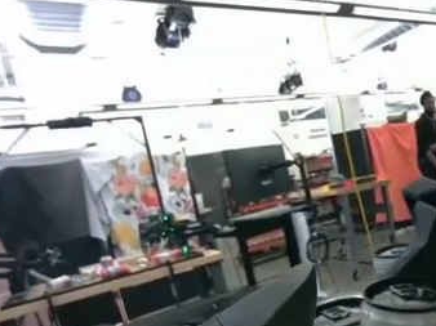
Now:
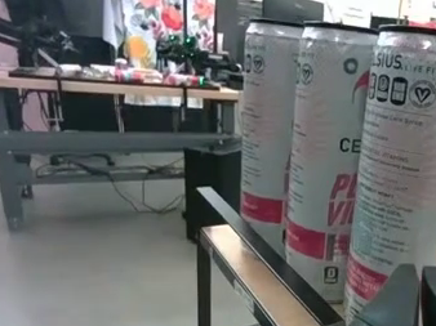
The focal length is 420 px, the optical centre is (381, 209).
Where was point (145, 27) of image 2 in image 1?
[127, 212]
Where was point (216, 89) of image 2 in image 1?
[200, 255]
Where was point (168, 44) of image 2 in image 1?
[149, 226]
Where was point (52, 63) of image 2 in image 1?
[43, 279]
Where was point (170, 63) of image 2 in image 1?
[155, 242]
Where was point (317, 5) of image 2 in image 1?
[276, 148]
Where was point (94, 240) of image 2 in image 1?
out of view
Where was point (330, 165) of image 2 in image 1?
out of view
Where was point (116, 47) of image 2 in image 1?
[104, 238]
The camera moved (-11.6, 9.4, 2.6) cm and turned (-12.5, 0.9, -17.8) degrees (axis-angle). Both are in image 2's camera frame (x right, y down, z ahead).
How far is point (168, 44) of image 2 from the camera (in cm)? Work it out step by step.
Same point in image 1: (149, 226)
Lens distortion: small
Corrected for the turn = (149, 226) rotated by (12.5, -0.9, 17.8) degrees = (153, 58)
Disparity in x = 153 − 168 = -15 px
Pixels from centre = 153 − 381 = -228 px
Depth = (focal length × move right − pixels from centre × move ahead) / disparity = (420 × (-11.6) − (-228) × 2.6) / (-15) = (-4872 − (-592.8)) / (-15) = -4279.2 / (-15) = 285.3 cm
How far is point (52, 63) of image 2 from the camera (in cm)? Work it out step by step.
Same point in image 1: (43, 279)
Lens distortion: too large to triangulate
Depth ≈ 239.4 cm
